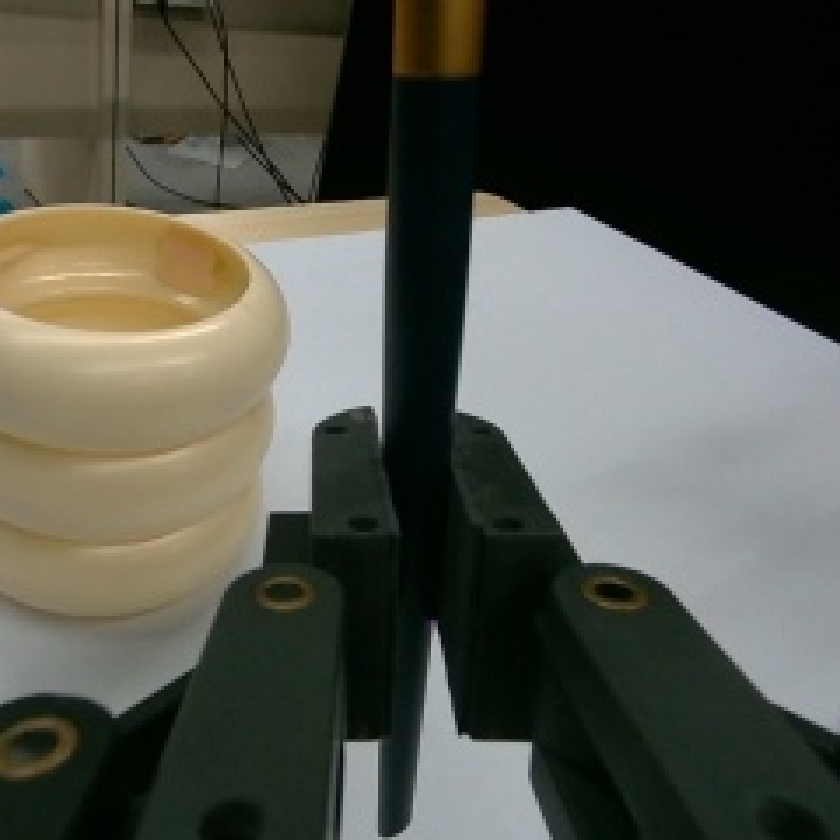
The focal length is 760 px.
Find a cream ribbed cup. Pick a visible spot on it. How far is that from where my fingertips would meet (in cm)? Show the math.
Where the fingertips would meet: pixel (404, 470), depth: about 11.4 cm
Cream ribbed cup: pixel (106, 418), depth: about 18.3 cm
Forward = object depth - fingertip depth = 18.3 - 11.4 = 6.9 cm
Right of the fingertips: about -6.6 cm
Down from the fingertips: about -0.8 cm
Distance = sqrt(forward^2 + right^2 + down^2) = sqrt(6.9^2 + (-6.6)^2 + (-0.8)^2) = 9.6 cm
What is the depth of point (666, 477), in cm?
36.2
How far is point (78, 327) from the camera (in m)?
0.26
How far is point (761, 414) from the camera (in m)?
0.43
